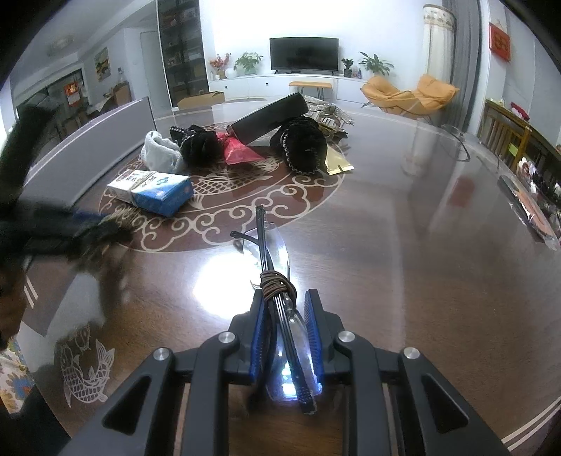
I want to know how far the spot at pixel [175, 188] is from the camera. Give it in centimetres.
17.0 cm
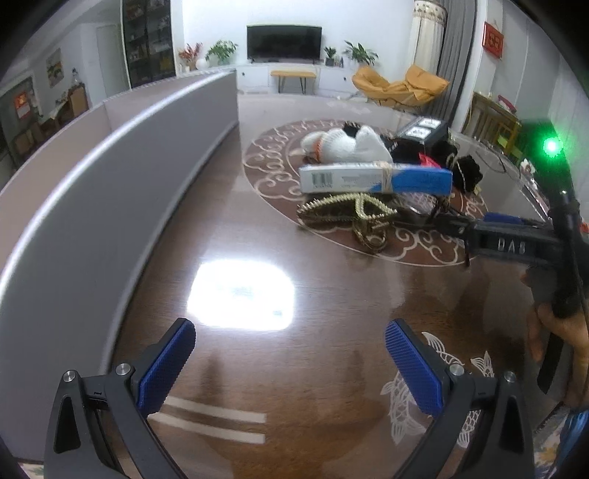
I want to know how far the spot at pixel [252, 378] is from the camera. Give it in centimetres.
12.5 cm
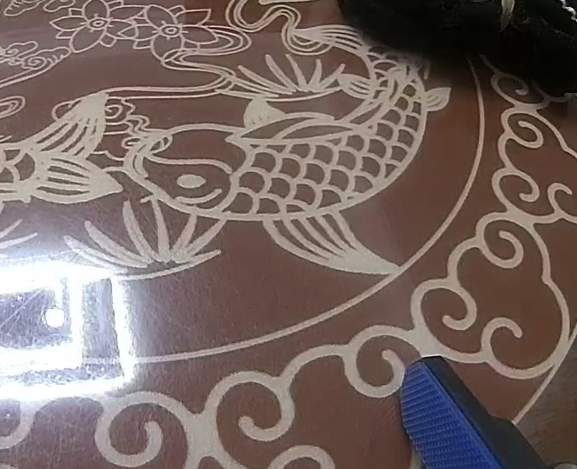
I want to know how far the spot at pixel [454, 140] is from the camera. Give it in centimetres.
17.8 cm
